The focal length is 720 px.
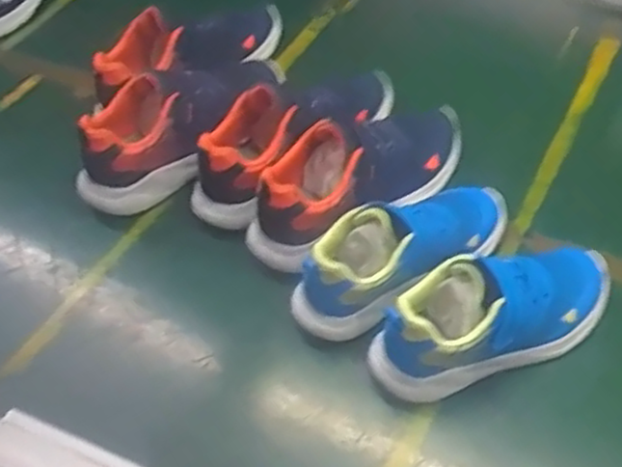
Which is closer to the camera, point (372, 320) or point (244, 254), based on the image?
point (372, 320)

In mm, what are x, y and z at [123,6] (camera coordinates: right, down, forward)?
(-270, -329, 1057)

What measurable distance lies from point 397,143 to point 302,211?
13.8 cm

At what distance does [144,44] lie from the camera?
80.9 cm

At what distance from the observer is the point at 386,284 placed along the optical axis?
61.9cm

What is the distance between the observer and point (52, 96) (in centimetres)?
87.8

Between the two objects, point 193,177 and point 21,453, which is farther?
point 193,177

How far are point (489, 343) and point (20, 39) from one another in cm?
76.6

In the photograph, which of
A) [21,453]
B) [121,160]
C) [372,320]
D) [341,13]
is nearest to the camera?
[21,453]

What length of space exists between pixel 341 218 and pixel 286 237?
0.059m

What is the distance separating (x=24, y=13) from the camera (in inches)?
38.80

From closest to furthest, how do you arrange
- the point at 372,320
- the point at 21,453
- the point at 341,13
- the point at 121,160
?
the point at 21,453
the point at 372,320
the point at 121,160
the point at 341,13

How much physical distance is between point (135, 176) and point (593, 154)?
59.8 centimetres

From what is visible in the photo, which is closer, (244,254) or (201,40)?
(244,254)

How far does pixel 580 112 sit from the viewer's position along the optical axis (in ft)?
2.635

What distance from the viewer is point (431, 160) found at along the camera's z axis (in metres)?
0.727

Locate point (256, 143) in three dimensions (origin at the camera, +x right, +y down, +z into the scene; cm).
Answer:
(-5.7, -9.6, 77.0)

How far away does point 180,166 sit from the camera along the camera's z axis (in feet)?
2.482

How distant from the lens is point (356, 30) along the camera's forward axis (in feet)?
3.068

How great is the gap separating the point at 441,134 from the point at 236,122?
0.698 feet

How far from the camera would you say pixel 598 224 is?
0.985 m

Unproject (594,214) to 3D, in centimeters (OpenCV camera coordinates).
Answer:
(39.4, -2.6, 98.2)

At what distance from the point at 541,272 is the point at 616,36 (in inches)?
17.04
